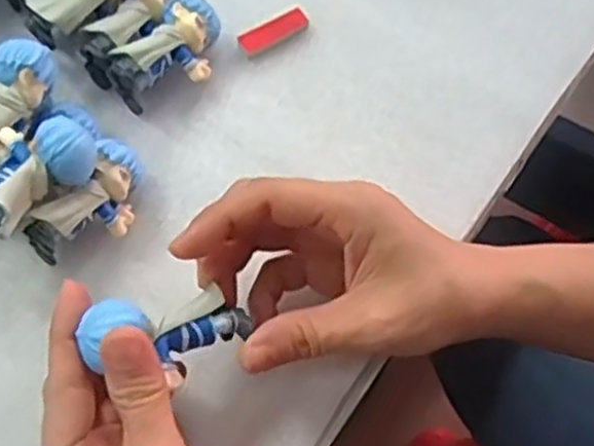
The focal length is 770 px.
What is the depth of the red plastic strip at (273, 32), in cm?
39.5
